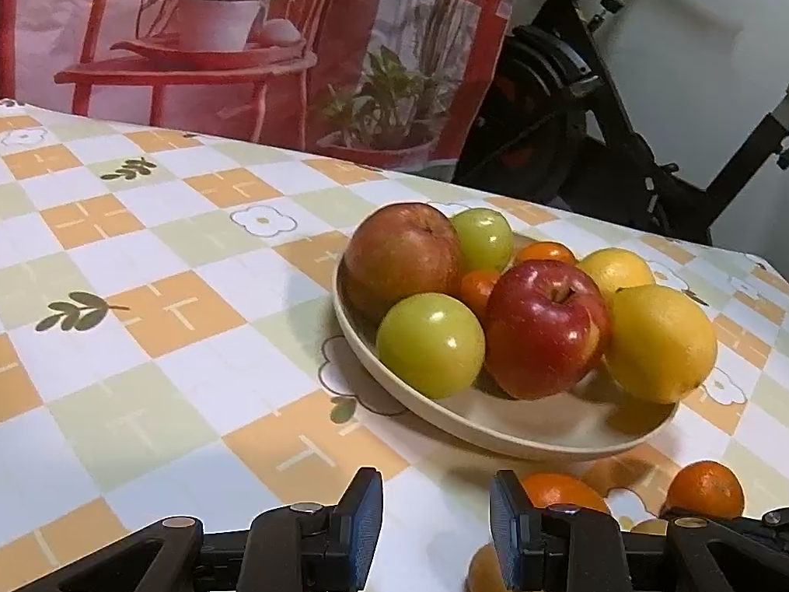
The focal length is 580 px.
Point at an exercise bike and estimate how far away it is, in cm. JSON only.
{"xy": [528, 148], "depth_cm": 136.2}
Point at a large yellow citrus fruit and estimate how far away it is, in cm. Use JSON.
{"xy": [662, 351], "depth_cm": 25.6}
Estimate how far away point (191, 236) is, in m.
0.325
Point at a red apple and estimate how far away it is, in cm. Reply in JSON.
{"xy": [546, 330], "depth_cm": 24.9}
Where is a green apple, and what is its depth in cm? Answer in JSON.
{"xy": [429, 337], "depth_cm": 24.1}
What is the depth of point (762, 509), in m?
0.271
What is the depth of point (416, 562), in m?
0.203
